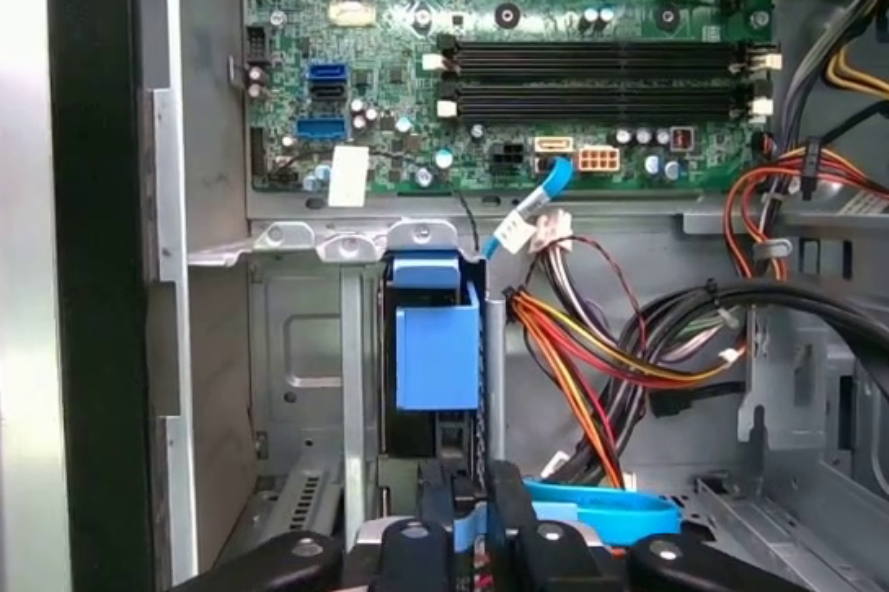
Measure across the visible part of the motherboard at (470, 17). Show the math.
Physical size ≈ 24.7 cm
Opposite edges: (247, 17), (770, 17)
Apparent size = 770 − 247 = 523 px
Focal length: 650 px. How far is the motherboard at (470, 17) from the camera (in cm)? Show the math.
Depth = focal length × physical size ÷ apparent size = 650 × 24.7 ÷ 523 = 30.7 cm
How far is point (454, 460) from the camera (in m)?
0.172
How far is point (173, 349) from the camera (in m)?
0.156
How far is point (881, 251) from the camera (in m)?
0.238
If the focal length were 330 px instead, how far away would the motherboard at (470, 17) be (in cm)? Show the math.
Depth = focal length × physical size ÷ apparent size = 330 × 24.7 ÷ 523 = 15.6 cm
